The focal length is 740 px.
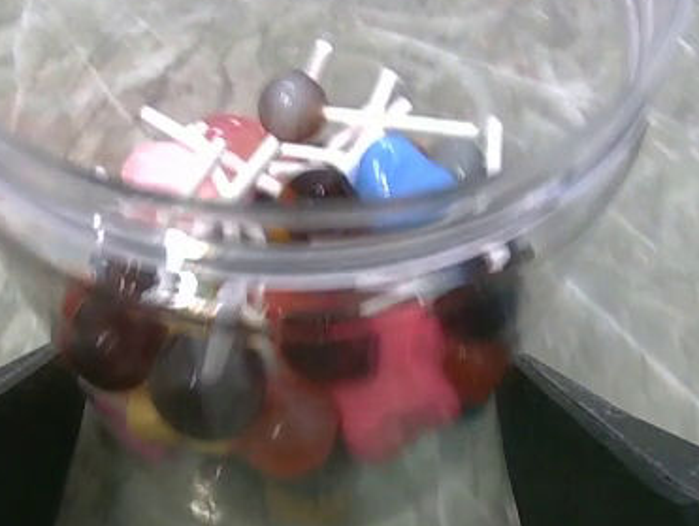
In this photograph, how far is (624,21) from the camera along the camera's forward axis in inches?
8.86

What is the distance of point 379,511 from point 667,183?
4.42 inches

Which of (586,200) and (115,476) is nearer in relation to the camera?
(115,476)

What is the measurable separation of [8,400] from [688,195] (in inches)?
6.40

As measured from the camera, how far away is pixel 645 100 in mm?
207

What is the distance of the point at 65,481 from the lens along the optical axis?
13.7 cm

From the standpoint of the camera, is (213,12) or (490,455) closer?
(490,455)

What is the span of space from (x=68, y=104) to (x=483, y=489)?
0.476 ft

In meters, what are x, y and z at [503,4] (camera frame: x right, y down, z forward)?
(0.046, -0.078, 0.225)

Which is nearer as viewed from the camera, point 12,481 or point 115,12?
point 12,481

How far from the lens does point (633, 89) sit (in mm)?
209

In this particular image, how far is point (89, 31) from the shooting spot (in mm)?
214

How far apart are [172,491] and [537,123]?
5.20 inches

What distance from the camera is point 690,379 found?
0.160 meters

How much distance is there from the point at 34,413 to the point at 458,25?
161 mm

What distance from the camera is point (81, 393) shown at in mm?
143

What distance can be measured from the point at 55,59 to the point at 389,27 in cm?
9.7

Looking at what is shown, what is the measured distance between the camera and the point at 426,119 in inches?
7.67

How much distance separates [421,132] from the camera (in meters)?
0.191

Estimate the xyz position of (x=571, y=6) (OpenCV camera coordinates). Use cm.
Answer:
(6.7, -7.7, 22.6)

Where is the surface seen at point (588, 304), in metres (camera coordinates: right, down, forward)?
(0.054, 0.009, 0.169)

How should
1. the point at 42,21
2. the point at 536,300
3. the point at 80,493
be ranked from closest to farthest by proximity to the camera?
the point at 80,493 → the point at 536,300 → the point at 42,21

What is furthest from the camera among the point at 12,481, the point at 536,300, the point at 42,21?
the point at 42,21
